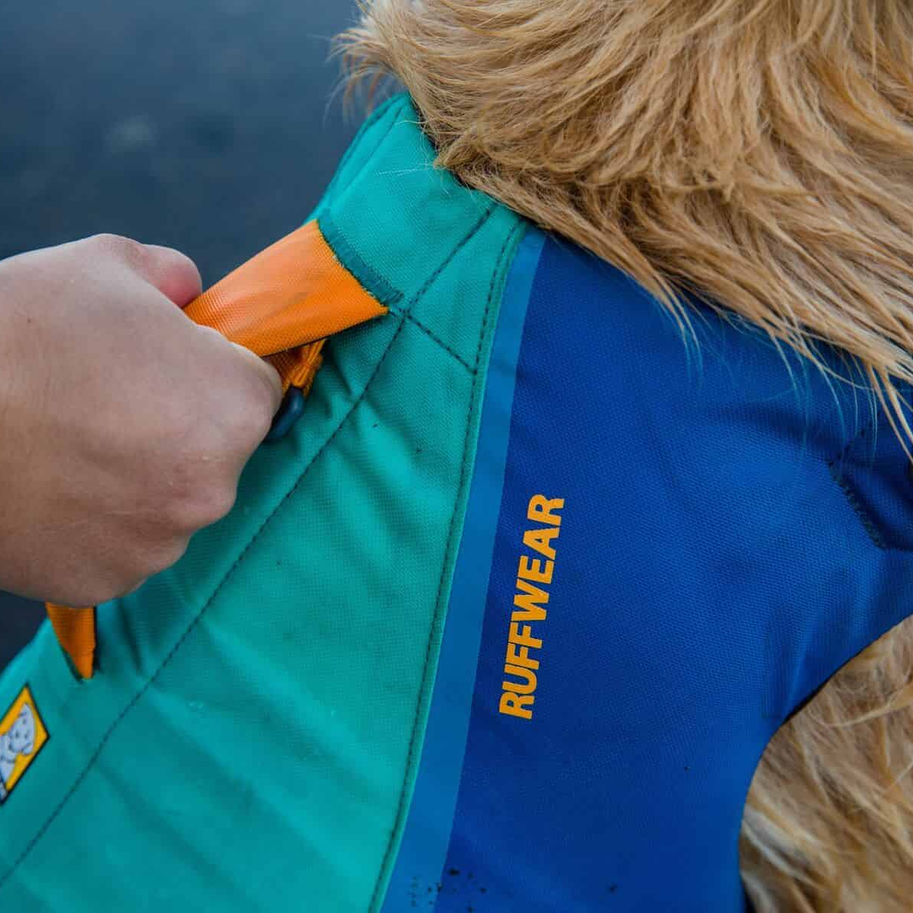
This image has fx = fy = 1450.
**Order the orange webbing strap located at (278,333) and the logo patch located at (14,743) by distance to the camera: which is closest?**
For the orange webbing strap located at (278,333) versus the logo patch located at (14,743), closer to the camera is the orange webbing strap.

